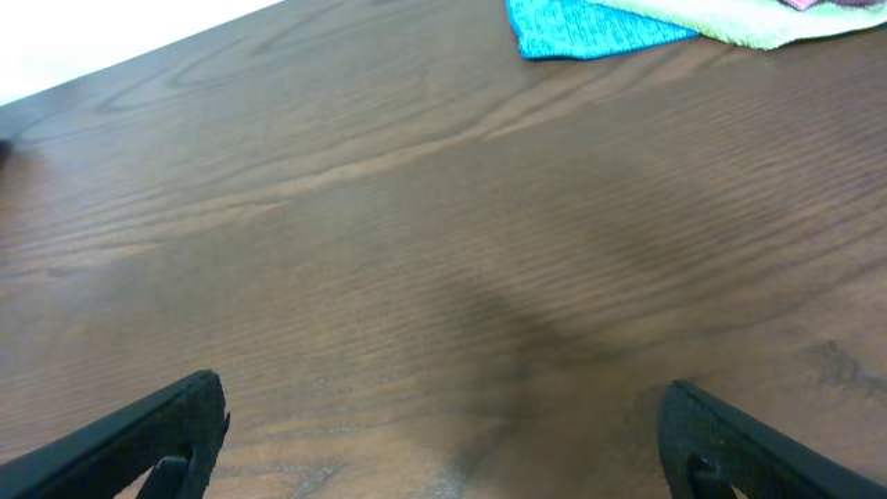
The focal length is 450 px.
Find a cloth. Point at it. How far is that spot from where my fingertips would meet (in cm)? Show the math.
Where the fingertips would meet: at (438, 412), depth ~ 9.5 cm
Cloth: at (564, 28), depth ~ 33.5 cm
Ahead = object depth - fingertip depth = 33.5 - 9.5 = 24.0 cm
Right of the fingertips ~ 9.4 cm
Down from the fingertips ~ -19.9 cm
Total distance = sqrt(ahead**2 + right**2 + down**2) = sqrt(24.0**2 + 9.4**2 + (-19.9)**2) = 32.6 cm
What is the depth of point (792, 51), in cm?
27.1
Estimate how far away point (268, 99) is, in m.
0.403
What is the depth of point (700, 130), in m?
0.256
